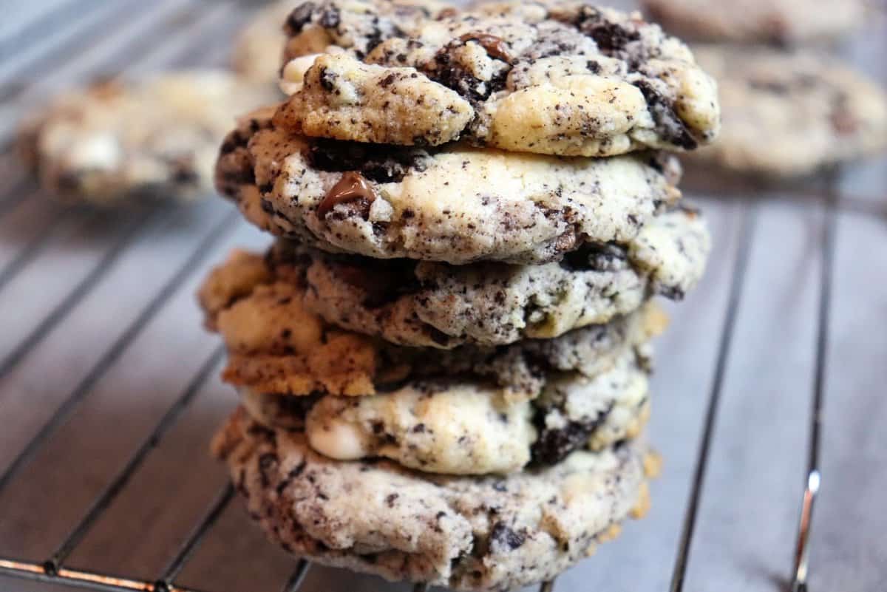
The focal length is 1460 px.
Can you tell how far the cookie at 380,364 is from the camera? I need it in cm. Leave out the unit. 24.9
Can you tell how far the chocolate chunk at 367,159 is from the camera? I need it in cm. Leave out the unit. 22.7
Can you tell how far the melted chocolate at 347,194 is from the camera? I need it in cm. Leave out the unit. 22.1
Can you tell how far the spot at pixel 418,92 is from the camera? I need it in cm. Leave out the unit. 21.9
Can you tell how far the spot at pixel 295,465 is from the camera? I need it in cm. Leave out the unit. 25.2
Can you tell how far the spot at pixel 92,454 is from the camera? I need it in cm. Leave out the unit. 31.3
